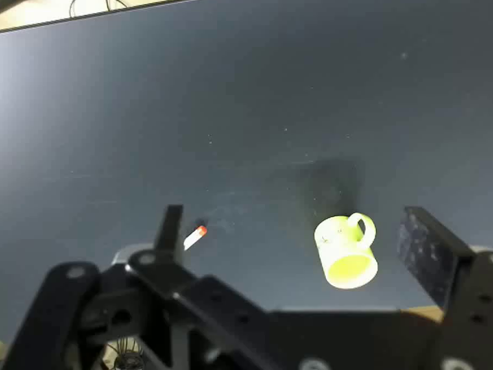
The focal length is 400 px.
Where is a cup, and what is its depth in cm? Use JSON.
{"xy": [349, 262], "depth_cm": 69.8}
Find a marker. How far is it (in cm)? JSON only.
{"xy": [201, 230], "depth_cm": 72.9}
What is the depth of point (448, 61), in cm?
56.9
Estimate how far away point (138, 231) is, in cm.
74.9
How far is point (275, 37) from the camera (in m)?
0.550
